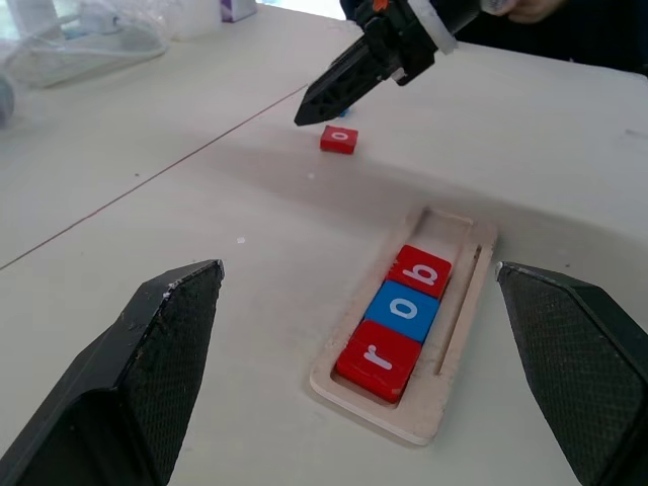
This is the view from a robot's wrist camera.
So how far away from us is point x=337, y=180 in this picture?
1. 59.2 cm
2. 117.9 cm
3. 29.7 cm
3. 29.7 cm
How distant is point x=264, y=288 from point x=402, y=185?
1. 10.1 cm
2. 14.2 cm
2. 14.2 cm
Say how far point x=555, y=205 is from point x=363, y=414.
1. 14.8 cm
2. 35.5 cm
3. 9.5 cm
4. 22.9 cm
4. 22.9 cm
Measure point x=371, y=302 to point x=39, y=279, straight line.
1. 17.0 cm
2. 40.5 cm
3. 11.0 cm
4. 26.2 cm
1. 17.0 cm
